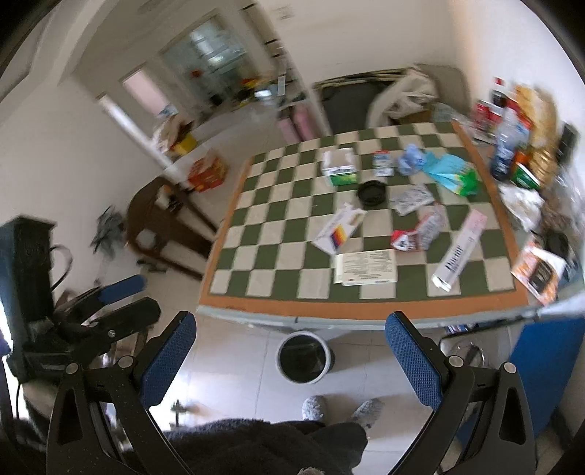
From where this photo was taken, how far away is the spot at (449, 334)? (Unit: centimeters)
56.5 centimetres
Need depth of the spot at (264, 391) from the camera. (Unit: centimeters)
110.0 centimetres
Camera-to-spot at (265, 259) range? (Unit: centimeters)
62.0 centimetres
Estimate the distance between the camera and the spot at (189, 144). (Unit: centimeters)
322.5 centimetres
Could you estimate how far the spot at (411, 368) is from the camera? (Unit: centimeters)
7.5 centimetres
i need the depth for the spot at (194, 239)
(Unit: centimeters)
109.3 centimetres
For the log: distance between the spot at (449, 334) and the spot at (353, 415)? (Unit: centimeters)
63.4 centimetres
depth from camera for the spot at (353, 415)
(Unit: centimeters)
84.3 centimetres
